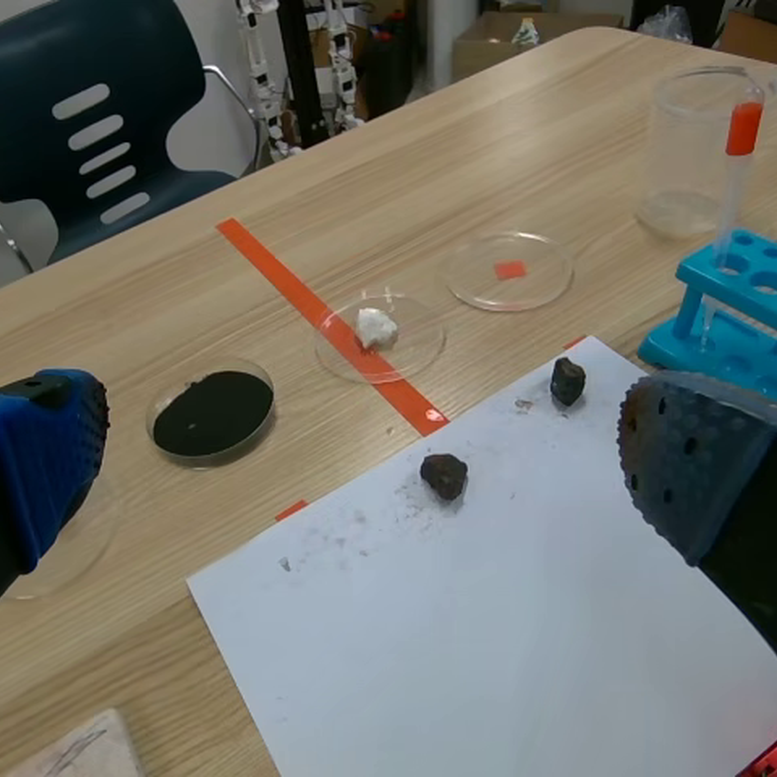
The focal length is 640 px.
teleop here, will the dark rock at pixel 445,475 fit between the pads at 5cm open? Yes
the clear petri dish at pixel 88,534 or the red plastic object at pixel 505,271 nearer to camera clear petri dish
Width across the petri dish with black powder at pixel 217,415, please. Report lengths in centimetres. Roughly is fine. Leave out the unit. 9
